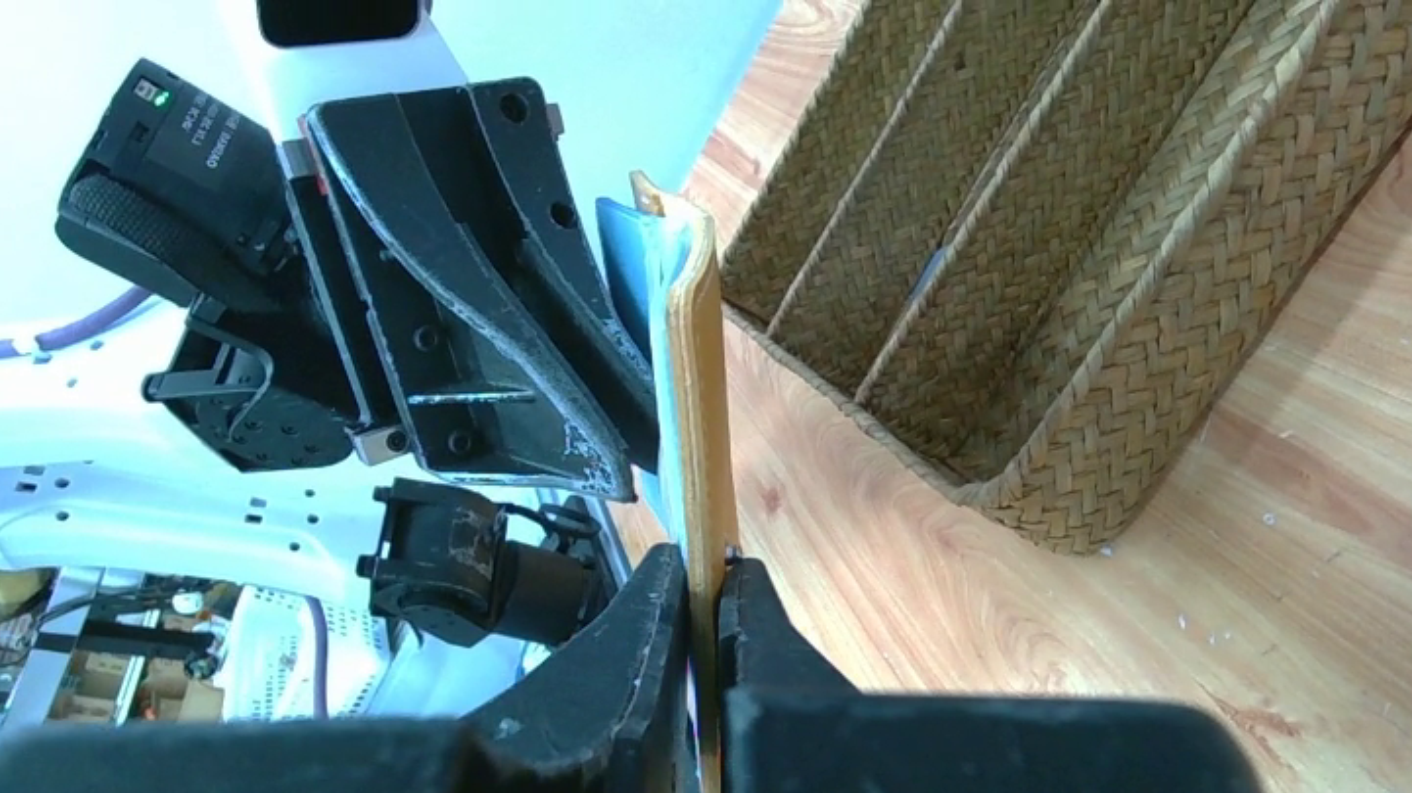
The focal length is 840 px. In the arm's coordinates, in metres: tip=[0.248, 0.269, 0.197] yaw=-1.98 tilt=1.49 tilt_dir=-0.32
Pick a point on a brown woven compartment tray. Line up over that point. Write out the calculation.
Brown woven compartment tray: at (1146, 363)
Where the gripper would land: (1199, 739)
Gap right in the image ≈ 0.036 m, after correcting for the viewing angle (in raw pixels, the point is left of the landing spot)
Gap up in the image ≈ 0.096 m
Image right, in the arm's axes = (cos(yaw), sin(yaw)) = (cos(-1.98), sin(-1.98)) = (-0.398, -0.917)
Image up, in the arm's axes = (-sin(yaw), cos(yaw)) = (0.917, -0.398)
Move = gap right × image right + gap up × image up = 0.036 × (-0.398, -0.917) + 0.096 × (0.917, -0.398) = (0.074, -0.071) m
Goal = tip + move = (0.248, 0.269) + (0.074, -0.071) = (0.322, 0.198) m
Distance to move = √(0.074² + (-0.071)²) = 0.103 m
Lined up to begin with (within 0.02 m)? 0.103 ≥ 0.02, so no
